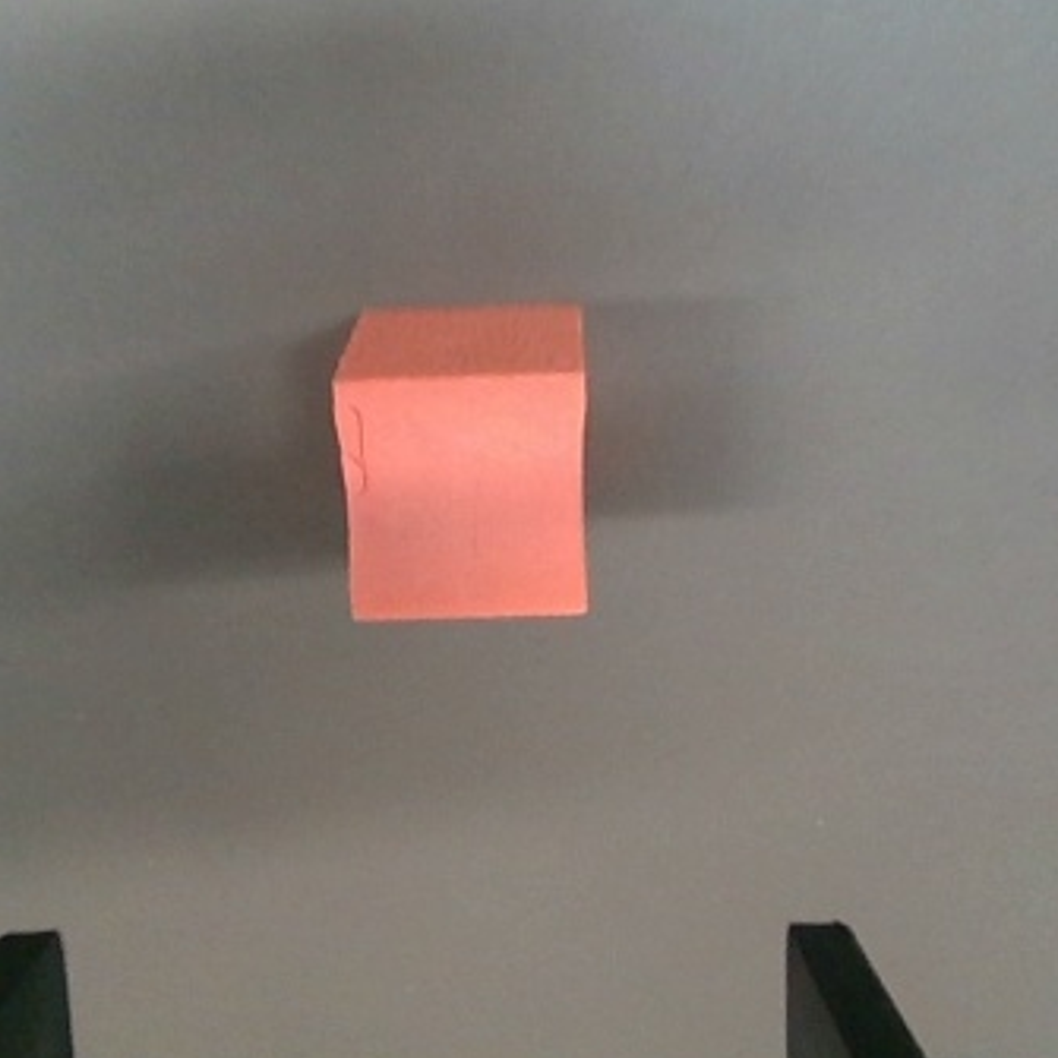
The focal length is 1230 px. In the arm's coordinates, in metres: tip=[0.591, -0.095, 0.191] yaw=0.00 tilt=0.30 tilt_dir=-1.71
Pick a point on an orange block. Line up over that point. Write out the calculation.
Orange block: at (456, 399)
Spot straight below the gripper: (482, 498)
Error right in the image ≈ -0.006 m
Error up in the image ≈ 0.026 m
Image right, in the arm's axes = (cos(yaw), sin(yaw)) = (cos(0.00), sin(0.00)) = (1.000, 0.000)
Image up, in the arm's axes = (-sin(yaw), cos(yaw)) = (0.000, 1.000)
Move = error right · image right + error up · image up = -0.006 · (1.000, 0.000) + 0.026 · (0.000, 1.000) = (-0.006, 0.026) m
Goal = tip + move = (0.591, -0.095) + (-0.006, 0.026) = (0.585, -0.069) m
Distance to move = √((-0.006)² + 0.026²) = 0.027 m
Already lined up (within 0.02 m)? 0.027 ≥ 0.02, so no
